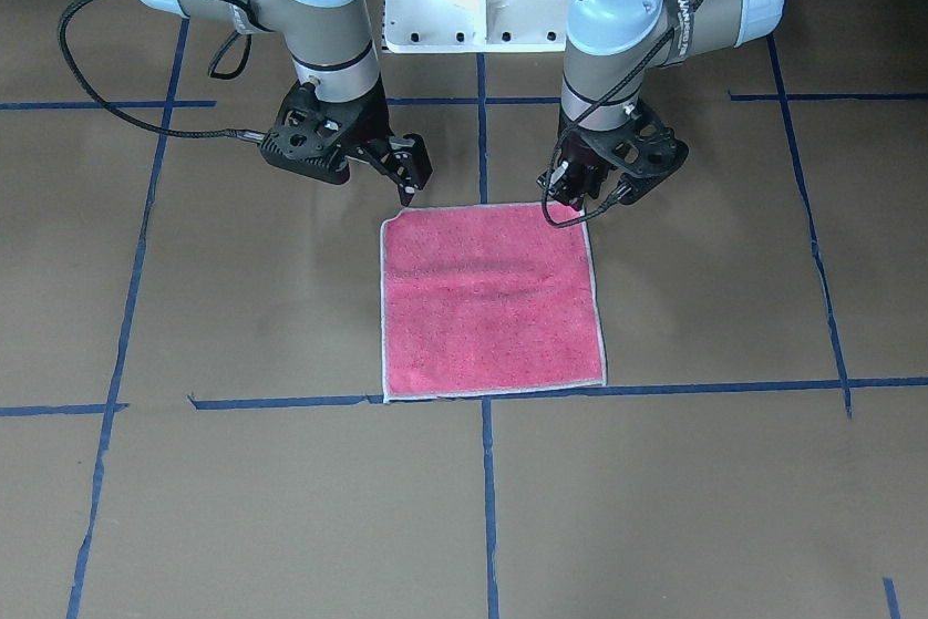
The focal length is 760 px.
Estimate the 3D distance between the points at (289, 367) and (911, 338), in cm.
70.7
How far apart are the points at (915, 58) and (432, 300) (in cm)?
75.1
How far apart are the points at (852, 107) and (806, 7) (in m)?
0.177
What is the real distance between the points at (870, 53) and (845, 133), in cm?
14.6
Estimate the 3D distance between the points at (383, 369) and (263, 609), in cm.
26.4
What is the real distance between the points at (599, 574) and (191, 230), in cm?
60.4
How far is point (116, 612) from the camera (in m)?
0.732
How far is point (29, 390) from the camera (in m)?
0.814
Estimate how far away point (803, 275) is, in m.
0.915
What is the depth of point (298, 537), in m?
0.764
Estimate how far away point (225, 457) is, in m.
0.795
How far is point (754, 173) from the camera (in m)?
0.968
